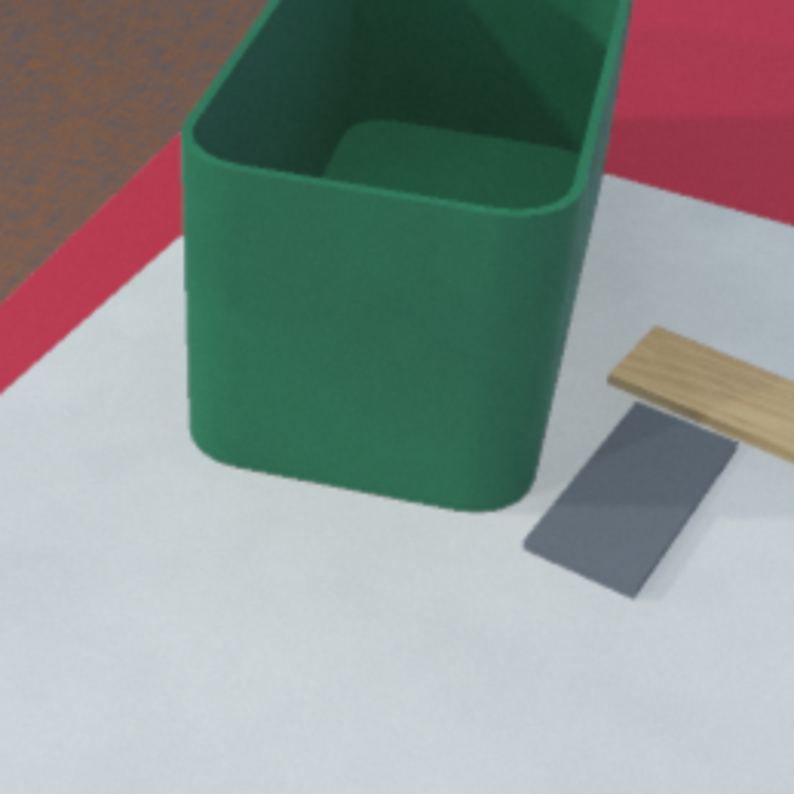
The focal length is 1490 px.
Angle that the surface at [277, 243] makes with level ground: 90 degrees
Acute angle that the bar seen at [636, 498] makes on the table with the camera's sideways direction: 59 degrees
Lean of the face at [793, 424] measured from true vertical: 90 degrees
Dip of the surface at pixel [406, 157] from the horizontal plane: 0 degrees
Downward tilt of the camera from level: 38 degrees
